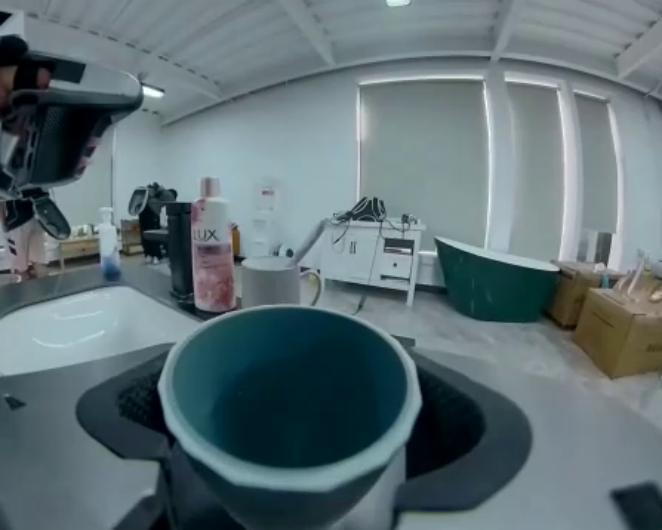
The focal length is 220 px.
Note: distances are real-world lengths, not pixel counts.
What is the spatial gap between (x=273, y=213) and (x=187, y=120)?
339.6cm

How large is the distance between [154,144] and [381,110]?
5.349 m

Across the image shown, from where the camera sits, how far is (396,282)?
278.9 cm

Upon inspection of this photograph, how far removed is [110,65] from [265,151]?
3.151 meters

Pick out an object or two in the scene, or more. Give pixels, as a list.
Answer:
- cup (288, 413)

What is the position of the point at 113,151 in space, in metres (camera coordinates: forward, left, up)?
(3.170, 4.875, 2.477)

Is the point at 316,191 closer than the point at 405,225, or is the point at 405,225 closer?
the point at 405,225

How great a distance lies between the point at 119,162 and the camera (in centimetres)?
336.0

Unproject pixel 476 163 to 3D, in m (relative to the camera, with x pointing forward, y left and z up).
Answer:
(2.840, -2.144, 1.364)

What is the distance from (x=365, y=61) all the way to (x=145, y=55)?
10.855ft

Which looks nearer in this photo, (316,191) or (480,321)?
(480,321)

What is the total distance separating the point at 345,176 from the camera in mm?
3399

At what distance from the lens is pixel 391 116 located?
2989 millimetres

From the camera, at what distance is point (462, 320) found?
2.444 metres

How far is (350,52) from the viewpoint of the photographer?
8.128ft

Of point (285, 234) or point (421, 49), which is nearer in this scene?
point (421, 49)

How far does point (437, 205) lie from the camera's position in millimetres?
3181

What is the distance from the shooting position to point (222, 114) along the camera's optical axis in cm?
360.6
